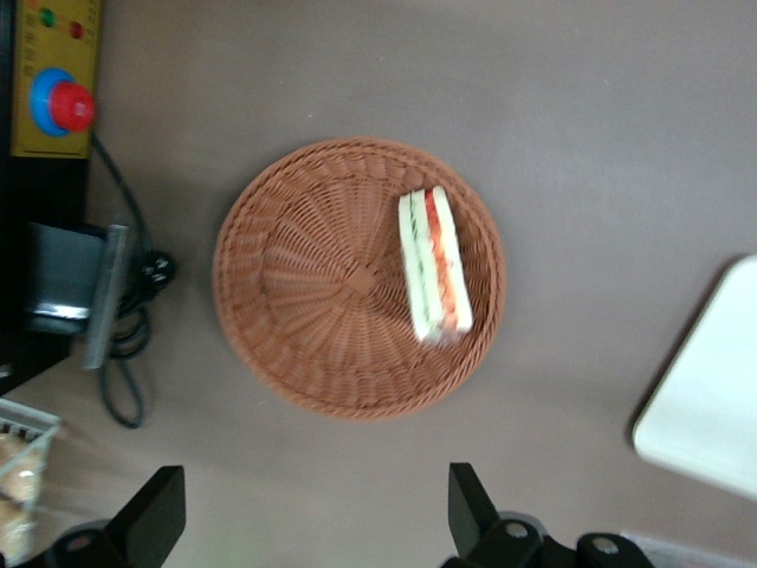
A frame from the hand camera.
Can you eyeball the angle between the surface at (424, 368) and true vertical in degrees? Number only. 34
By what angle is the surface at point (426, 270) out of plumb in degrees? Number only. 46
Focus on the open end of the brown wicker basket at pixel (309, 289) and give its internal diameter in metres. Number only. 0.27
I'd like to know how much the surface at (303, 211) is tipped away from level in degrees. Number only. 11
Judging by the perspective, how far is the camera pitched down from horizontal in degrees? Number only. 76
